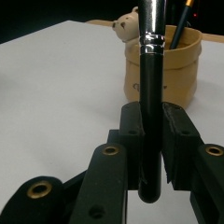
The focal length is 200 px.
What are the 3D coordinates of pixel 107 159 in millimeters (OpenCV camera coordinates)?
(-1, 14, 62)

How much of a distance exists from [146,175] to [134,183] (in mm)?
17

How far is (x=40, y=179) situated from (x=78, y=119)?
18.5 cm

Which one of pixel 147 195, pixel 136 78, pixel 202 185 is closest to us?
pixel 202 185

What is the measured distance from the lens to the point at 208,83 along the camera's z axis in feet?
0.848

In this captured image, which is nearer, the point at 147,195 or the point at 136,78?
the point at 147,195

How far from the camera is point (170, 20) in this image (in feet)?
5.104

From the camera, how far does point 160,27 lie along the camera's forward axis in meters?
0.083

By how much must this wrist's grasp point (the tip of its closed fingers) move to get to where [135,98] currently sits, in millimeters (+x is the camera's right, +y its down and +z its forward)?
(6, -22, 116)

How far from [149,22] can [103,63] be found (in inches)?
11.10

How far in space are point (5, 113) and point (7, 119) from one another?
0.014 metres

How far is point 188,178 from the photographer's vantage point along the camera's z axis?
0.235ft

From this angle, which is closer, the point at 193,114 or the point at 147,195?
the point at 147,195

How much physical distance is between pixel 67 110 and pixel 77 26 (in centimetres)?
38.2

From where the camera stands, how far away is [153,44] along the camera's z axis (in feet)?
0.271

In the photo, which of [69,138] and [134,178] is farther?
[69,138]

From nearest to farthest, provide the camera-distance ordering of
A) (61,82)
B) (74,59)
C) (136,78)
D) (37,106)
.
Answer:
(136,78) < (37,106) < (61,82) < (74,59)

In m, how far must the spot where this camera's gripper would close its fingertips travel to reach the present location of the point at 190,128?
0.042

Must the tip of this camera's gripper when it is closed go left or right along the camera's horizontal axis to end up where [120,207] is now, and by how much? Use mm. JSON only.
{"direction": "left", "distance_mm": 19}

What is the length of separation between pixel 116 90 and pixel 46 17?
3.580ft

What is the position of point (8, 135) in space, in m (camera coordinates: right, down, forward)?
(-0.115, 0.027, 0.241)

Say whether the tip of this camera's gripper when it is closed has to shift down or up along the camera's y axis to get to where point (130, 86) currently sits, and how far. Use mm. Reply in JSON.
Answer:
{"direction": "up", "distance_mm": 35}

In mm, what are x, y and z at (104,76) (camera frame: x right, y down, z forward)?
(-10, -56, 320)

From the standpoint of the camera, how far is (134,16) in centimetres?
18.4

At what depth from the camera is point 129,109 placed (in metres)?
0.085

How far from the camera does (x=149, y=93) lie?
83mm

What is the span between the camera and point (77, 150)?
0.205m
